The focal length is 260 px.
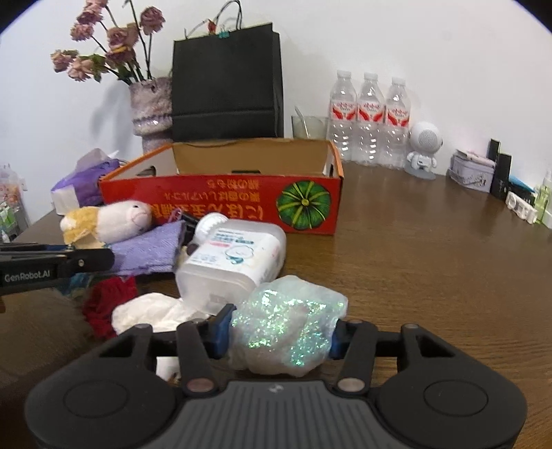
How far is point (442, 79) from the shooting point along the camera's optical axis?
0.42m

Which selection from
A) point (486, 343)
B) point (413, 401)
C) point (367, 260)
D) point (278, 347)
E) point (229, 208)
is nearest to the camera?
point (413, 401)

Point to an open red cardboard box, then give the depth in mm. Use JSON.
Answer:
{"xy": [221, 193], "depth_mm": 278}

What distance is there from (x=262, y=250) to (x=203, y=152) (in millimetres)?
369

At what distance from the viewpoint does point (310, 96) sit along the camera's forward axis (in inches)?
21.12

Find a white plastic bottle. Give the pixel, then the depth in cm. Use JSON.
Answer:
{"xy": [235, 259], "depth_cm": 18.4}

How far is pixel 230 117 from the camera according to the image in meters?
0.50

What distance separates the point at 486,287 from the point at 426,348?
0.710ft

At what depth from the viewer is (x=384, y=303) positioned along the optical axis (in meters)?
0.20

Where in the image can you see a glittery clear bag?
[290, 318]

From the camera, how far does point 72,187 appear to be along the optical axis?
330 mm

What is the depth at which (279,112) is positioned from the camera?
20.13 inches

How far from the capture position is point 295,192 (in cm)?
26.5

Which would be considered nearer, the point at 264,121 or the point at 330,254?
the point at 330,254

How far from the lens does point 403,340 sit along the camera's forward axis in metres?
0.08

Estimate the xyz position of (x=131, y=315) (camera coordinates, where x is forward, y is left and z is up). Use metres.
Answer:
(0.145, 0.095, -0.043)

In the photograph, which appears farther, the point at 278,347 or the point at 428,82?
the point at 428,82

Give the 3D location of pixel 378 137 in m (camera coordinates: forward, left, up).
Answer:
(0.515, -0.231, 0.253)

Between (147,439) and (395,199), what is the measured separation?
434 millimetres

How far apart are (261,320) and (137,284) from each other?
0.539 ft

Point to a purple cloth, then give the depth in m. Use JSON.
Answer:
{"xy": [148, 252], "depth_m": 0.222}
